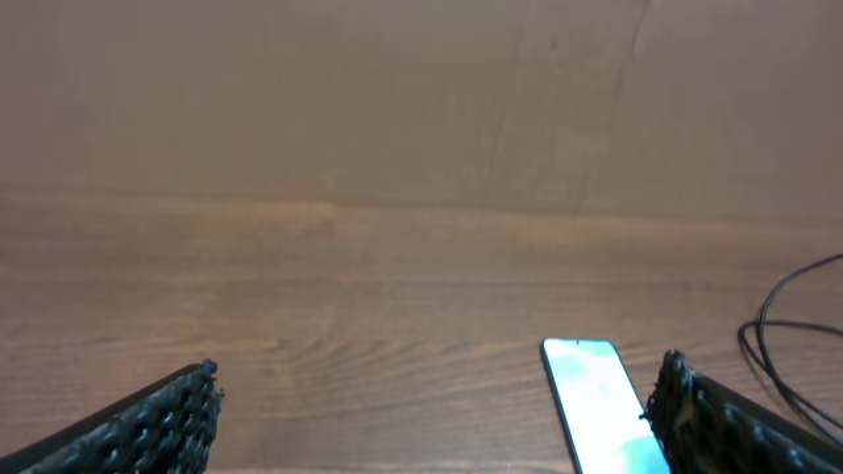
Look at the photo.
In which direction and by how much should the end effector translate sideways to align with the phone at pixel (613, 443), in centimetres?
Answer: 15.6 cm to the right
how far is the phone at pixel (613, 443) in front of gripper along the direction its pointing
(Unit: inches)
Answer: about 6.6 in
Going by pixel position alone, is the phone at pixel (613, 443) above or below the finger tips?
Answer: below
